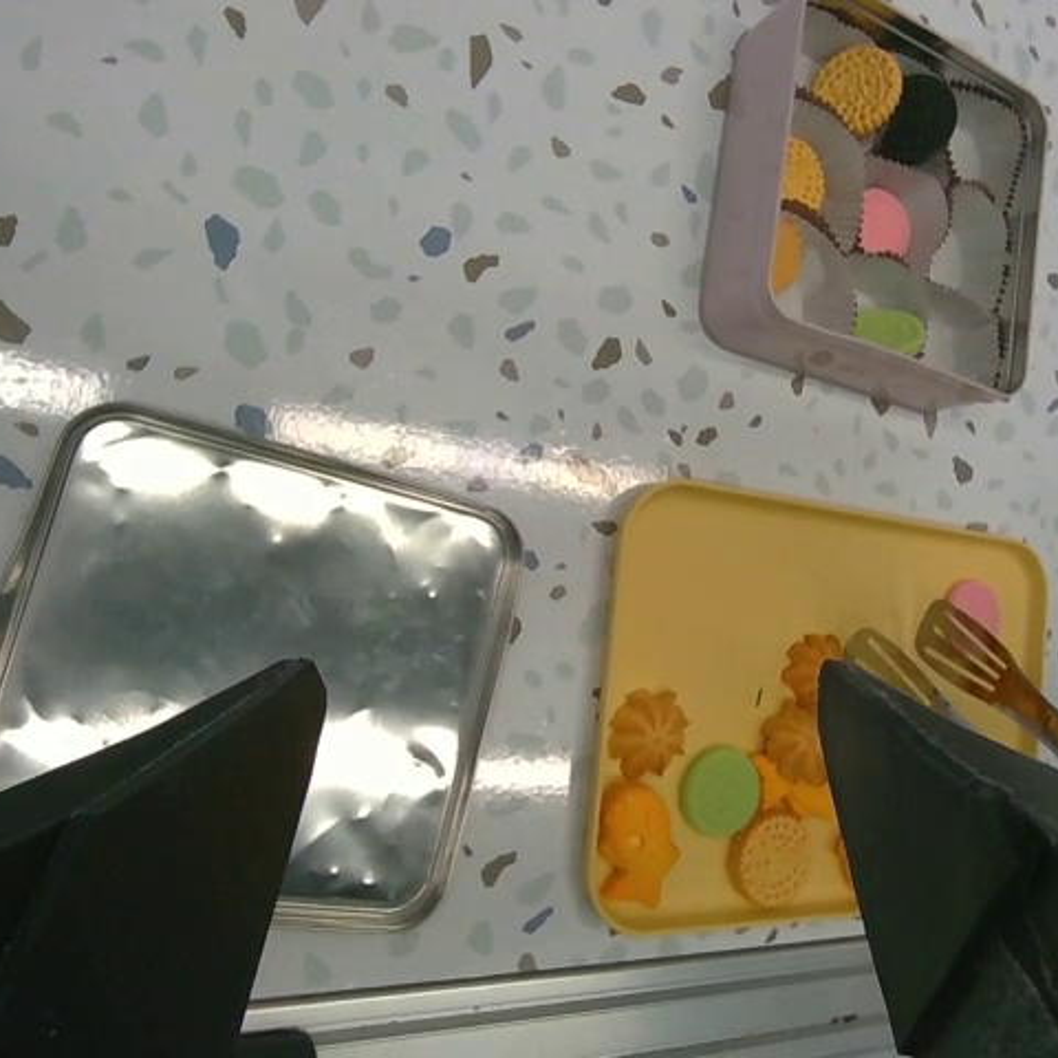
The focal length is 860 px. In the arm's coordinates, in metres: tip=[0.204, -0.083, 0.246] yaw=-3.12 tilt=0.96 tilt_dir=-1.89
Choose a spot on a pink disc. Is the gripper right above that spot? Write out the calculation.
Pink disc: pixel (887, 232)
Spot straight below the gripper: (345, 616)
Error right in the image ≈ 0.286 m
Error up in the image ≈ 0.208 m
Image right, in the arm's axes = (cos(yaw), sin(yaw)) = (cos(-3.12), sin(-3.12)) = (-1.000, -0.022)
Image up, in the arm's axes = (-sin(yaw), cos(yaw)) = (0.022, -1.000)
Move = error right * image right + error up * image up = 0.286 * (-1.000, -0.022) + 0.208 * (0.022, -1.000) = (-0.281, -0.214) m
Goal = tip + move = (0.204, -0.083) + (-0.281, -0.214) = (-0.077, -0.297) m
Length of the move = sqrt((-0.281)^2 + (-0.214)^2) = 0.353 m
Lined up (within 0.02 m)? 0.353 >= 0.02, so no
